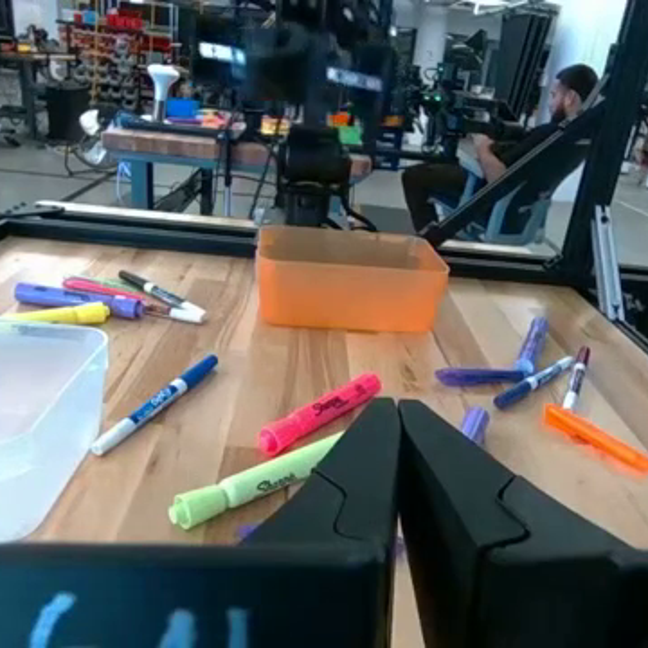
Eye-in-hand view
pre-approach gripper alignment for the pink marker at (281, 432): Left 5.6 centimeters and down 13.6 centimeters
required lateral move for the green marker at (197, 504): Left
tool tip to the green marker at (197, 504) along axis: 16.5 centimeters
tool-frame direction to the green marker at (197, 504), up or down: Down
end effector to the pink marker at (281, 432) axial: 23.5 centimeters
